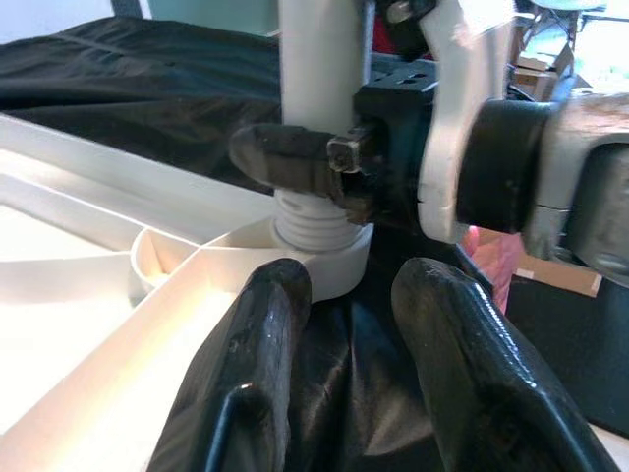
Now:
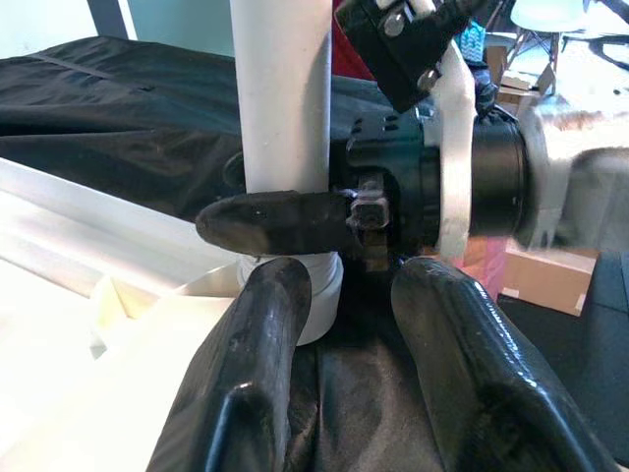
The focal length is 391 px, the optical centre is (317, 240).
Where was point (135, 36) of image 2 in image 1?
[149, 15]
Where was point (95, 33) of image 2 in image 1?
[111, 14]
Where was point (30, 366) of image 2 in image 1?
[76, 315]
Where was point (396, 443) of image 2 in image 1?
hidden
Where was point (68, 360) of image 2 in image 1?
[110, 310]
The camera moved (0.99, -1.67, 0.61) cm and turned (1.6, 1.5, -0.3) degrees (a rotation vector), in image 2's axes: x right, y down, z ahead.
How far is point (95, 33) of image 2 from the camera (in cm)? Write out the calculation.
Match in image 1: (111, 14)
Lens distortion: too large to triangulate
Depth by eye ≈ 66.6 cm
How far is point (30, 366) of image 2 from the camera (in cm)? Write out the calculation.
Match in image 1: (76, 315)
Lens distortion: small
With the camera's turn undone = (76, 315) rotated by (-1.6, -1.5, 0.3) degrees = (60, 326)
Shift in y = 326 - 366 = -40 px
Pixels from centre = 326 - 240 = 86 px
Depth = (focal length × move down - pixels from centre × move ahead) / shift = (391 × (-1.67) - 86 × 0.61) / (-40) = (-652.97 - 52.46) / (-40) = -705.43 / (-40) = 17.6 cm
